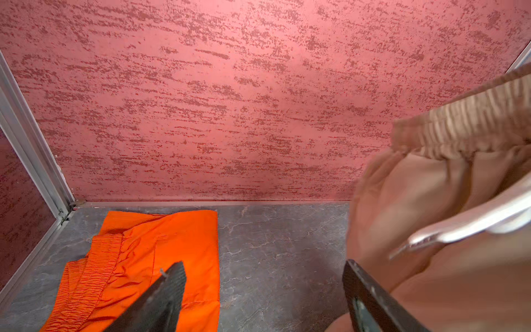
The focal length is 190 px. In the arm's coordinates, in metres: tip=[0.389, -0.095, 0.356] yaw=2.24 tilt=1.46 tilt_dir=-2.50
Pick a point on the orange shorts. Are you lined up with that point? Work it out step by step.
Orange shorts: pixel (139, 243)
Where the gripper would land if lowered vertically: below the image
Offset right in the image ≈ -0.208 m
Offset up in the image ≈ 0.205 m
Image right, in the arm's axes = (cos(yaw), sin(yaw)) = (cos(2.24), sin(2.24)) = (-0.620, 0.784)
Image up, in the arm's axes = (-sin(yaw), cos(yaw)) = (-0.784, -0.620)
Move = offset right × image right + offset up × image up = -0.208 × (-0.620, 0.784) + 0.205 × (-0.784, -0.620) = (-0.032, -0.290) m
Target = tip + move = (0.389, -0.095) + (-0.032, -0.290) = (0.357, -0.385) m
Distance to move = √((-0.032)² + (-0.290)²) = 0.292 m
Lined up (within 0.02 m)? 0.292 ≥ 0.02, so no
